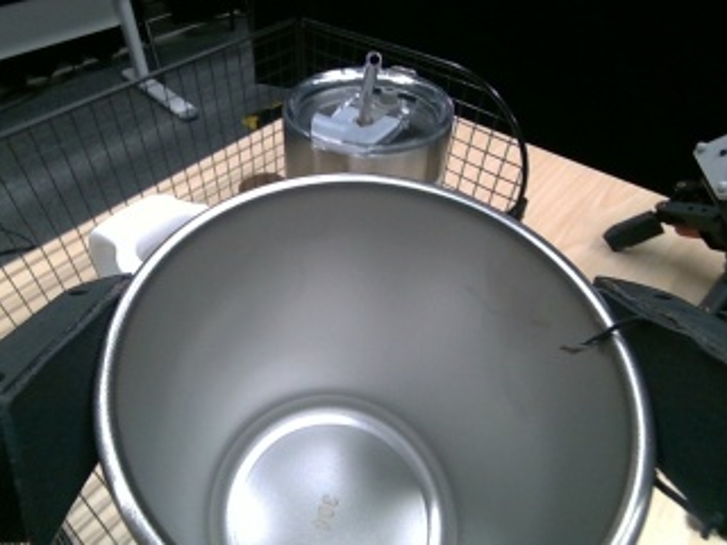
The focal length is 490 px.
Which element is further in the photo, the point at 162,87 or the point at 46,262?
the point at 162,87

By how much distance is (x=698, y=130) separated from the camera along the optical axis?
0.786 meters

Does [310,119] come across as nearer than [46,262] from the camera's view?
Yes

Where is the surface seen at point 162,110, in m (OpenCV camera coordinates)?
(-0.753, -0.609, 1.781)

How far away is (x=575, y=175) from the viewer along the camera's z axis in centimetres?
53.1

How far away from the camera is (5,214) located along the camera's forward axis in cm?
134.8

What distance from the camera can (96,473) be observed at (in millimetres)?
281

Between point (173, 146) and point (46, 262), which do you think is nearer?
point (46, 262)

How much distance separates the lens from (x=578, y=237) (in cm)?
46.2

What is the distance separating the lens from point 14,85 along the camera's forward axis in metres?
1.886

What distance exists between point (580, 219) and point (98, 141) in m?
1.649

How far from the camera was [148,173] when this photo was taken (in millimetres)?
1500

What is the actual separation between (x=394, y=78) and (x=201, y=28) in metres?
2.539

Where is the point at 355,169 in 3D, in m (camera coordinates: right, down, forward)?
(-0.004, -0.047, 0.227)

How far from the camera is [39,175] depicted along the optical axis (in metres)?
1.483

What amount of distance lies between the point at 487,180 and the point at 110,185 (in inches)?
52.22

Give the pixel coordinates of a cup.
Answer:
[366,126]

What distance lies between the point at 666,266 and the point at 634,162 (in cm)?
48.6
